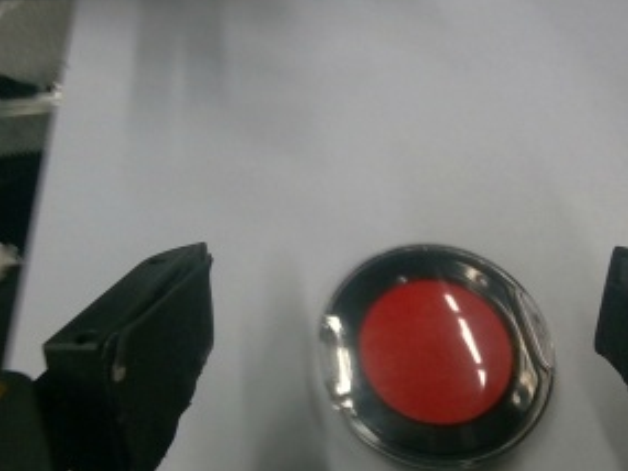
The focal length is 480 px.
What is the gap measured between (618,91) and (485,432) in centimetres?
15.8

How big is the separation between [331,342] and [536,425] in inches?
2.21

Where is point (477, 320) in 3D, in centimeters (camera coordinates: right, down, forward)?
(4.4, 2.3, 12.5)

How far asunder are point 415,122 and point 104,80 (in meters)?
0.132

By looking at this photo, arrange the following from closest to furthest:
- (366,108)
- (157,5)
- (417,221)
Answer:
(417,221), (366,108), (157,5)

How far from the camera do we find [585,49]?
20.5 centimetres

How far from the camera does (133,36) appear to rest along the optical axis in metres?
0.229

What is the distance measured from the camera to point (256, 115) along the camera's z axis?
0.191 m

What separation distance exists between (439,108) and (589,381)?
114 millimetres

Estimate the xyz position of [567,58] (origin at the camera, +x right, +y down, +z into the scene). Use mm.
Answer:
(112, -78, 202)

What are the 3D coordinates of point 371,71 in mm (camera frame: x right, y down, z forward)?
(25, -70, 203)

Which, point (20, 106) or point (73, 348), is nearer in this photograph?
point (73, 348)

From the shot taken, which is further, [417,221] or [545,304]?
[417,221]

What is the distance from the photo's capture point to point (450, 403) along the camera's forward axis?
113 mm

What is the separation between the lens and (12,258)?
0.234 metres

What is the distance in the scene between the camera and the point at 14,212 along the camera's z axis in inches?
10.46

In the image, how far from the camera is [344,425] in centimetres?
12.0

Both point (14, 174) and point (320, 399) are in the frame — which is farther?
point (14, 174)

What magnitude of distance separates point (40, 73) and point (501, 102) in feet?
4.066

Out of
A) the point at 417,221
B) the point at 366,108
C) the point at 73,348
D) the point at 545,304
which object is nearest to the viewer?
the point at 73,348

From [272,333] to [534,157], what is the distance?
11.3 cm

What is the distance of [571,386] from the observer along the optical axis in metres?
0.120

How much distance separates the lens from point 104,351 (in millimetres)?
64
